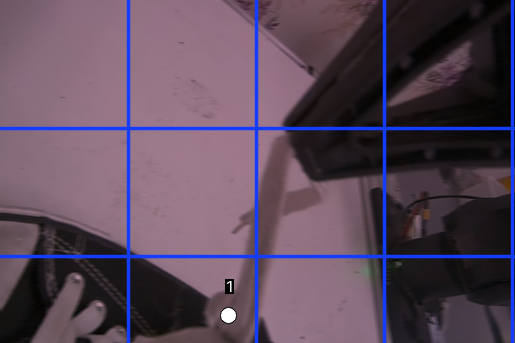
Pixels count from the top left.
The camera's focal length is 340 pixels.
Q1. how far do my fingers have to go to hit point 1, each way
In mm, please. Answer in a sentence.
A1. Along the gripper's own axes, point 1 is offset from the fingertips by 4 mm to the left, 8 mm up and 2 mm back.

